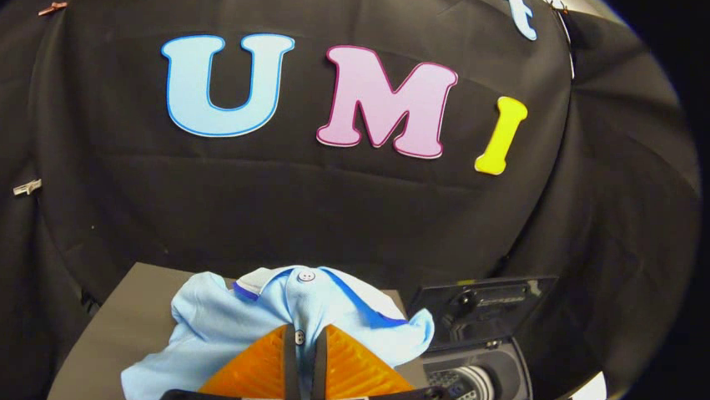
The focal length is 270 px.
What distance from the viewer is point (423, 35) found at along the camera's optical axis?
0.606 metres

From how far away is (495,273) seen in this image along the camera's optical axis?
1.067 meters

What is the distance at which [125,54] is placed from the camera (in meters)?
0.431

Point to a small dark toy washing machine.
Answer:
(486, 388)

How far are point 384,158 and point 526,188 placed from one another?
0.597 meters

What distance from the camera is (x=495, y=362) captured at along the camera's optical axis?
495 mm

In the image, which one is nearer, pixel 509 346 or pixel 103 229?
pixel 509 346

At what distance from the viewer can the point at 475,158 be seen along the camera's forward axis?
2.596 ft

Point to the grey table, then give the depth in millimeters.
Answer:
(118, 337), 182 millimeters

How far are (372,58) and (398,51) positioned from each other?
3.11 inches

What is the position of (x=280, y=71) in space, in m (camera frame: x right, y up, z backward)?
(-0.166, 0.365, -0.584)

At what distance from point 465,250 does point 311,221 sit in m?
0.589

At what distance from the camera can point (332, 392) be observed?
7.1 centimetres

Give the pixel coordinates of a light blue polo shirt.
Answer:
(236,318)

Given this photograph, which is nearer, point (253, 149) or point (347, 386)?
point (347, 386)

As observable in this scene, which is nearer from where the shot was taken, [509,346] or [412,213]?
[509,346]

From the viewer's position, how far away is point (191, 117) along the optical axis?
1.890ft

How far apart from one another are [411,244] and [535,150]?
61.2 cm

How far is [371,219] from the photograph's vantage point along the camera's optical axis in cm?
81.2

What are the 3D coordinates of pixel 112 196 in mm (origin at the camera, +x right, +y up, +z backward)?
(-741, 27, -600)
